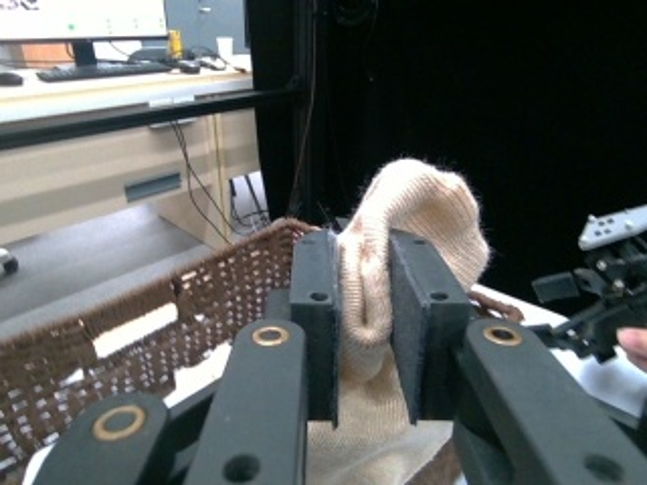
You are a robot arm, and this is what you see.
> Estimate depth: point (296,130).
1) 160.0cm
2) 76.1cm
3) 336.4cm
1
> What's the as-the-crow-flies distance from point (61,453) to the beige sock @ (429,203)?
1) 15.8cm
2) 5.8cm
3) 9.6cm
3
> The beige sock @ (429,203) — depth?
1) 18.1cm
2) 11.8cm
2
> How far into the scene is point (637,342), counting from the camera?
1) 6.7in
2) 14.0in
2
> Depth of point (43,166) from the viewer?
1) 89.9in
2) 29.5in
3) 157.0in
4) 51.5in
4
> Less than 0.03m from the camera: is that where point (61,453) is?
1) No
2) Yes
1
